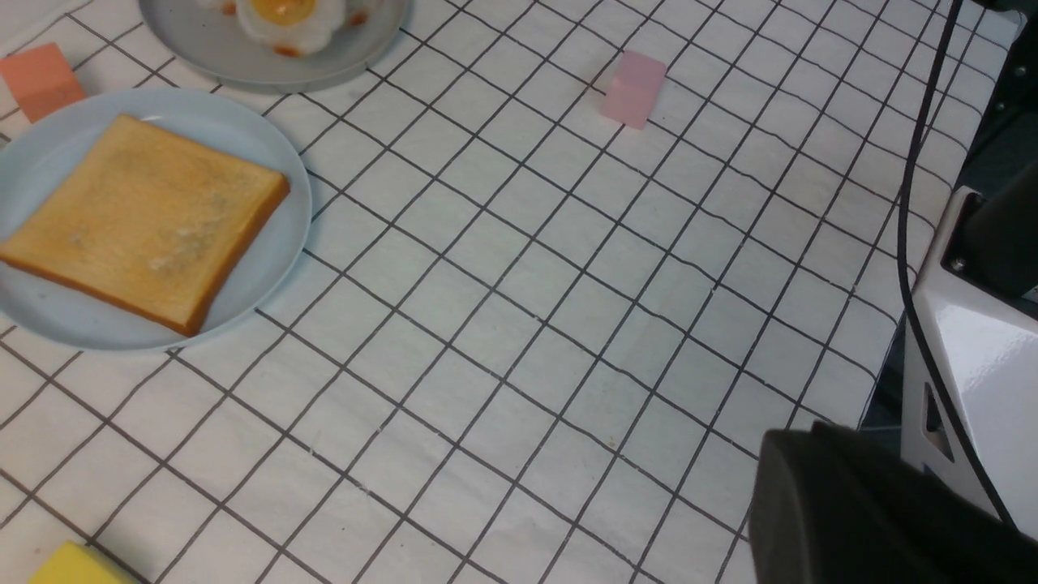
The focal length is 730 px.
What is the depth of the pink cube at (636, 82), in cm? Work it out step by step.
Actual size ≈ 4.9 cm
Edges: (621, 122), (647, 57)
Apparent size = √((647 - 621)² + (122 - 57)²) = 70 px
Distance = focal length × actual size / apparent size = 730 × 4.9 / 70 = 51.1 cm
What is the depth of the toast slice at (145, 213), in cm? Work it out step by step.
Actual size ≈ 10.7 cm
Edges: (110, 303), (177, 135)
Apparent size = √((177 - 110)² + (303 - 135)²) = 181 px
Distance = focal length × actual size / apparent size = 730 × 10.7 / 181 = 43.2 cm
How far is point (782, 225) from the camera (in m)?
0.525
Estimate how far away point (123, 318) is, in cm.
42.1
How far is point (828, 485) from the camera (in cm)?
9.8
